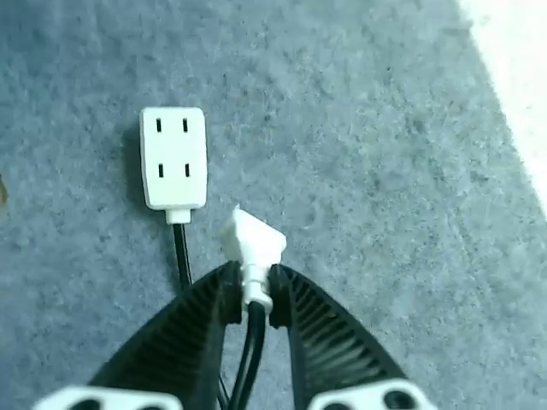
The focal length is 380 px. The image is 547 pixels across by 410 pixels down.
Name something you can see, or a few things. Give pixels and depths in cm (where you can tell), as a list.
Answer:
- white outlet socket (174, 157): 17.9 cm
- white two-prong plug (254, 242)

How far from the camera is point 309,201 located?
208 mm

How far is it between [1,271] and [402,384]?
18.6cm

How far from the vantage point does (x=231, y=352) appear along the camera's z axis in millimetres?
198

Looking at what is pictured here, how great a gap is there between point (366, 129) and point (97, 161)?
0.141 m

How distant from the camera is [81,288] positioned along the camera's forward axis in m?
0.186

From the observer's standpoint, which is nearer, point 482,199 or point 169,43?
point 169,43

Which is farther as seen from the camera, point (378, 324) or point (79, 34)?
point (378, 324)

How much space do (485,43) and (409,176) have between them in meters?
0.096

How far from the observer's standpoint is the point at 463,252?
22.5 cm

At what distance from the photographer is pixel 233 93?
0.202m

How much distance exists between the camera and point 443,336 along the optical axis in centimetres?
22.2

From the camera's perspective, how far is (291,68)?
20.9cm

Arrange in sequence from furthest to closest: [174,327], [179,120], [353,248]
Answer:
[353,248], [179,120], [174,327]

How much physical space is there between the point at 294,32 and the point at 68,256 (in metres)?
0.163

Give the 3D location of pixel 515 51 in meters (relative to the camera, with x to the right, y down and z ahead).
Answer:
(0.143, -0.095, 0.237)

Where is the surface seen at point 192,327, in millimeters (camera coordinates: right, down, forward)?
(-22, 30, 95)

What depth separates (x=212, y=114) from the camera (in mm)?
200
